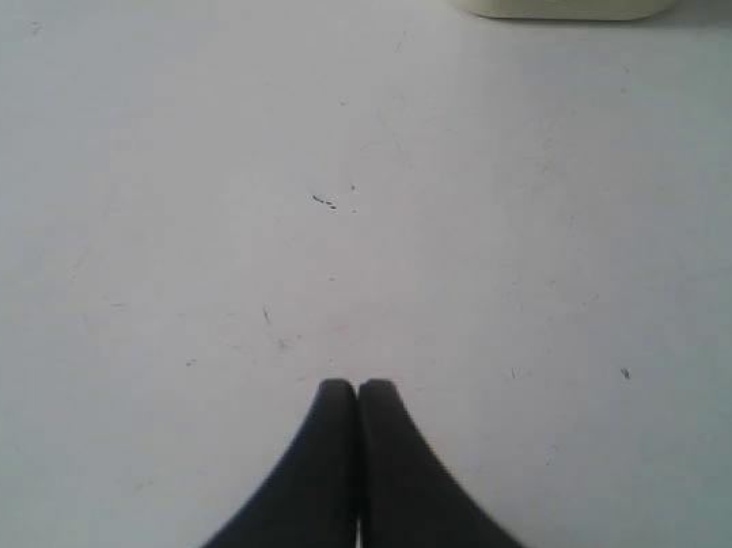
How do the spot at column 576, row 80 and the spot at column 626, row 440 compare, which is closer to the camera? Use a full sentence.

Of the two, the spot at column 576, row 80 and the spot at column 626, row 440, the one nearest the camera is the spot at column 626, row 440.

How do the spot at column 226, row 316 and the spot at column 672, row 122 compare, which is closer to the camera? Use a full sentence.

Of the two, the spot at column 226, row 316 and the spot at column 672, row 122, the one nearest the camera is the spot at column 226, row 316.

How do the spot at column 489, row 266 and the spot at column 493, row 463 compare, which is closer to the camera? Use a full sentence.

Of the two, the spot at column 489, row 266 and the spot at column 493, row 463, the one nearest the camera is the spot at column 493, row 463.

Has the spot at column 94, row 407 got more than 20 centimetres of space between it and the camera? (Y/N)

Y

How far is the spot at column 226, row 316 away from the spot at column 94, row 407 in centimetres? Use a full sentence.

A string stretched from the spot at column 226, row 316 to the spot at column 94, row 407 would measure 6.0 centimetres.

